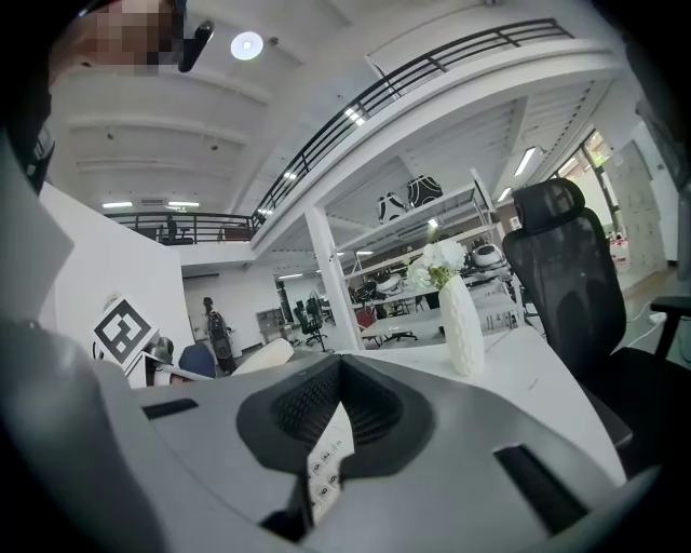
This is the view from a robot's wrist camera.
(1) How far does the spot at (260, 319) lie from the point of view of this shot? Round it.
Solution: 4.6 meters
(2) How far away from the viewer does the spot at (362, 306) sit? Round it.
Solution: 2.1 meters
(3) Let me know the depth of the spot at (375, 189). Round it.
Solution: 2.8 meters
